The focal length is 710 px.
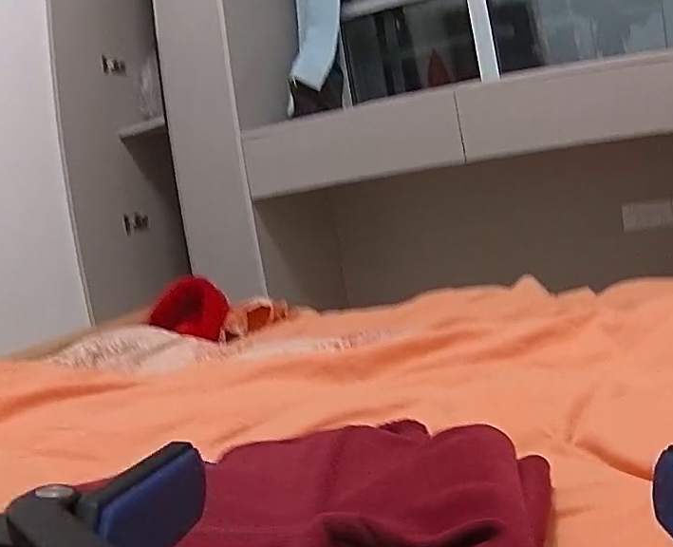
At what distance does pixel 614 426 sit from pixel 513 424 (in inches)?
2.93

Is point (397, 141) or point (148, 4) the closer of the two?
point (397, 141)

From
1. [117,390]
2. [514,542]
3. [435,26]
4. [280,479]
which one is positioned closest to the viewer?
[514,542]

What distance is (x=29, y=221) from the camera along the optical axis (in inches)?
86.71

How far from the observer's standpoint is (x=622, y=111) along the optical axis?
5.697ft

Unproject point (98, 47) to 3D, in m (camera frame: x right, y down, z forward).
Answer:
(-0.926, -0.849, 2.480)

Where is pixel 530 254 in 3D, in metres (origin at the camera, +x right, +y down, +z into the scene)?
(0.695, -0.071, 2.463)

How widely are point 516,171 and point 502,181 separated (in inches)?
2.56

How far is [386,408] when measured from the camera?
0.550 meters

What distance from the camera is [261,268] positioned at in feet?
7.578

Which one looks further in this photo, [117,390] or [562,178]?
[562,178]

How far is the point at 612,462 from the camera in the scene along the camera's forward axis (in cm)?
39.4

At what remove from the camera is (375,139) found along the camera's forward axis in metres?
2.075

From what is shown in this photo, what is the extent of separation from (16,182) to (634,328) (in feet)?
6.858

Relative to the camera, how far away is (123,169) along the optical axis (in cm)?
256.9

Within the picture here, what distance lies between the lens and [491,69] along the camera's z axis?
2582 mm

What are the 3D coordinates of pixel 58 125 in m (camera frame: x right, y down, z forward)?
(-0.996, -0.517, 2.320)

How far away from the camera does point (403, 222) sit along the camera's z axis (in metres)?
2.646

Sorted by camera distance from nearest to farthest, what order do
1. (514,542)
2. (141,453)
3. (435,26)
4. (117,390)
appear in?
(514,542), (141,453), (117,390), (435,26)

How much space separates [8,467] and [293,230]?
1.934 meters

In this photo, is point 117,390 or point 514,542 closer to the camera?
point 514,542

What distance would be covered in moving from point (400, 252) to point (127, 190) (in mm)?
1069

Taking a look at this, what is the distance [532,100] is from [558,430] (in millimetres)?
1563
